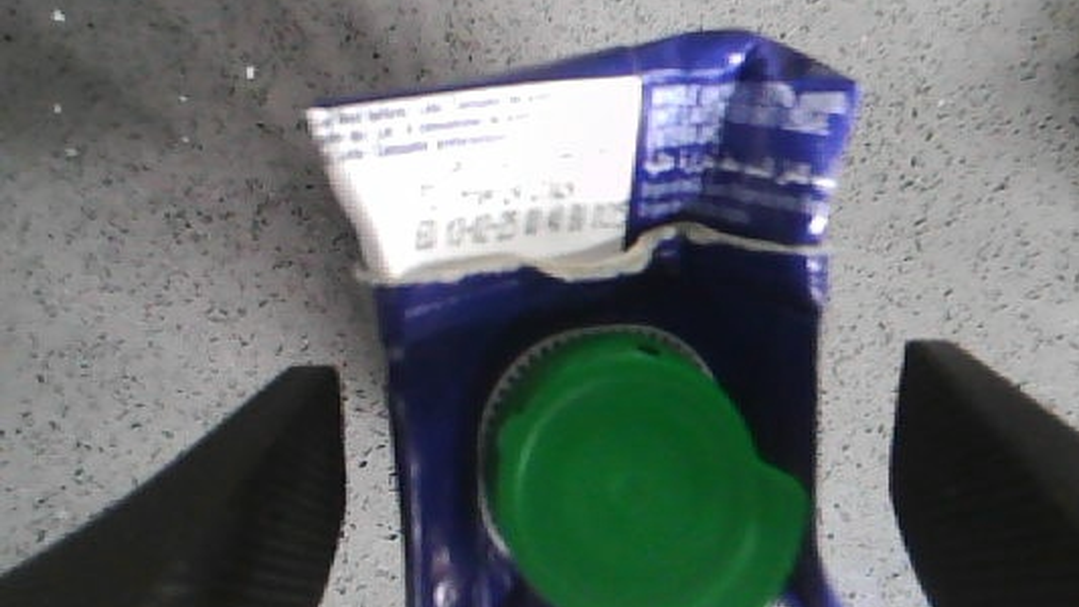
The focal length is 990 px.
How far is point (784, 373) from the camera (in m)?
0.12
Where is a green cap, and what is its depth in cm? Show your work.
Position in the image: (638, 486)
Endpoints: (523, 580), (737, 407)
Size in pixels = √((737 − 523)² + (580 − 407)²) = 275 px
Actual size ≈ 3.1 cm
Distance from the camera = focal length × actual size / size in pixels = 990 × 3.1 / 275 = 11.2 cm
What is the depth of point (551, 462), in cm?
11.2
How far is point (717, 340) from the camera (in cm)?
12.8
